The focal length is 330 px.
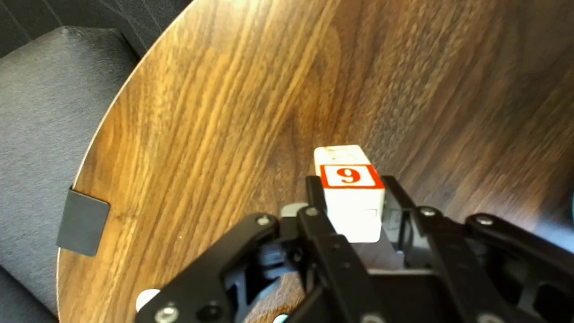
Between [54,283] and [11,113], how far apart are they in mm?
561

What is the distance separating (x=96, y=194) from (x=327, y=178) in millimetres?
159

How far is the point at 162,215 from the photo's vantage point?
228 mm

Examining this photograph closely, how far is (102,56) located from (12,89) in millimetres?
219

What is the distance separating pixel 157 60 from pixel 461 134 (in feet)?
0.621

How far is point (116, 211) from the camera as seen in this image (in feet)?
0.741

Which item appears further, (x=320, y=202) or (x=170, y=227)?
(x=170, y=227)

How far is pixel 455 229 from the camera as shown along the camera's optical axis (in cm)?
11.6

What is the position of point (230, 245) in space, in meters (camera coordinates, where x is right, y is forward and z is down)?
(-0.019, 0.106, 0.026)

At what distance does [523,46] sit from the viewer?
18.8cm

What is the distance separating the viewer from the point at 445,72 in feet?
0.631

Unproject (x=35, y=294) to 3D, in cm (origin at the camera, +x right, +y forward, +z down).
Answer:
(-82.2, 106.9, 42.5)

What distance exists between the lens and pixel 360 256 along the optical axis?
0.810ft

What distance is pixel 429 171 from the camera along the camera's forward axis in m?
0.219

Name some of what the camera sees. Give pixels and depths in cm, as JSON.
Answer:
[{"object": "white box-shaped block", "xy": [352, 193], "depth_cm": 15.4}]

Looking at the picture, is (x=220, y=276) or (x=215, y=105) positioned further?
(x=215, y=105)

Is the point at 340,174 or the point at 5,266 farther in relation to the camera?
the point at 5,266

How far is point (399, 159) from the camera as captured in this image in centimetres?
21.5
